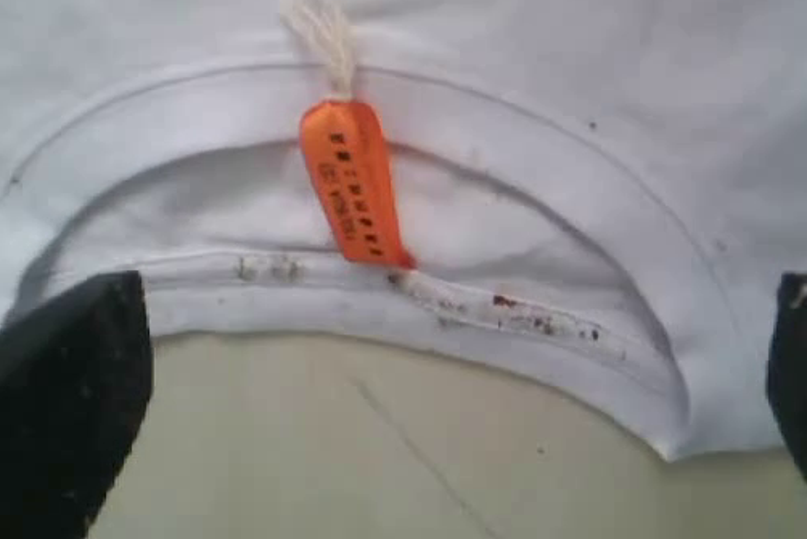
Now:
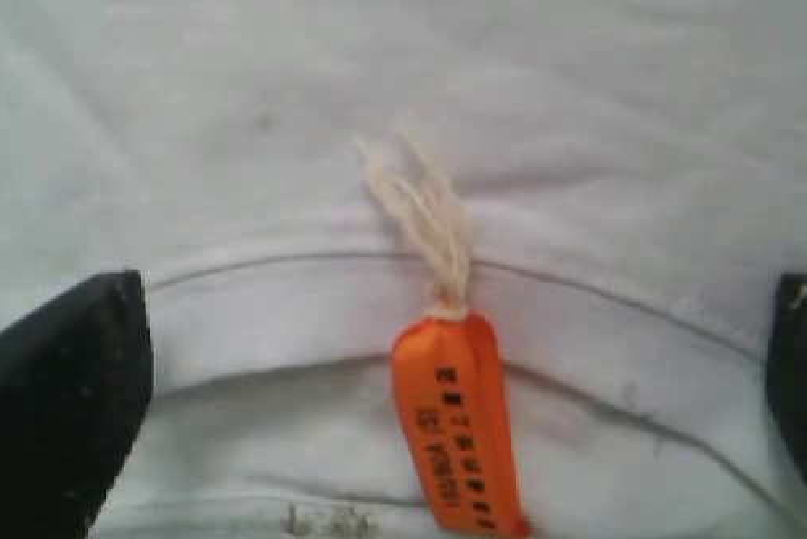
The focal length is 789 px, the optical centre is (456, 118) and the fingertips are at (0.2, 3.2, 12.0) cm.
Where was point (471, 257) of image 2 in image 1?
[357, 63]
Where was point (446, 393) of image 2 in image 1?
[338, 152]
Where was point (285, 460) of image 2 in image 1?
[234, 224]
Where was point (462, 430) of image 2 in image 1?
[352, 180]
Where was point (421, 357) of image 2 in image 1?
[319, 127]
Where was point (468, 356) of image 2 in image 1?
[353, 126]
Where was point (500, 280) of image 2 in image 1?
[381, 81]
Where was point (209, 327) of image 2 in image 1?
[171, 121]
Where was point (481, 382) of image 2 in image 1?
[366, 147]
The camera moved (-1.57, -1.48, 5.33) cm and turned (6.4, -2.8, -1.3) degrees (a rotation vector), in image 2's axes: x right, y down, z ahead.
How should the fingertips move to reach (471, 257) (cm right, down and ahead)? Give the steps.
Same point in image 1: (357, 63)
Lens distortion: small
Without the rotation = (357, 63) rotated by (-6.4, 2.8, 1.3) degrees = (396, 150)
Parallax in y = 150 - 257 = -107 px
Pixels from centre = 150 - 118 = 32 px
Depth = (focal length * move down - pixels from centre * move ahead) / parallax = (789 * (-1.48) - 32 * 5.33) / (-107) = (-1167.72 - 170.56) / (-107) = -1338.28 / (-107) = 12.5 cm
Right of the camera = (x - centre x) * depth / focal length = (471 - 456) * 12.5 / 789 = 0.2 cm
Down from the camera = (y - centre y) * depth / focal length = (257 - 118) * 12.5 / 789 = 2.2 cm
Offset = (right, down, depth) - fingertips = (0.2, 2.2, 12.5) - (0.2, 3.2, 12.0) = (0.0, -1.0, 0.5) cm
Would the fingertips close on that exact spot? maybe
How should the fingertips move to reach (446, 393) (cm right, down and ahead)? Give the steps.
Same point in image 1: (338, 152)
Lens distortion: small
Without the rotation = (338, 152) rotated by (-6.4, 2.8, 1.3) degrees = (374, 238)
Parallax in y = 238 - 393 = -155 px
Pixels from centre = 238 - 118 = 120 px
Depth = (focal length * move down - pixels from centre * move ahead) / parallax = (789 * (-1.48) - 120 * 5.33) / (-155) = (-1167.72 - 639.6) / (-155) = -1807.32 / (-155) = 11.7 cm
Right of the camera = (x - centre x) * depth / focal length = (446 - 456) * 11.7 / 789 = -0.1 cm
Down from the camera = (y - centre y) * depth / focal length = (393 - 118) * 11.7 / 789 = 4.1 cm
Offset = (right, down, depth) - fingertips = (-0.1, 4.1, 11.7) - (0.2, 3.2, 12.0) = (-0.3, 0.9, -0.3) cm
Would the fingertips close on that exact spot? yes
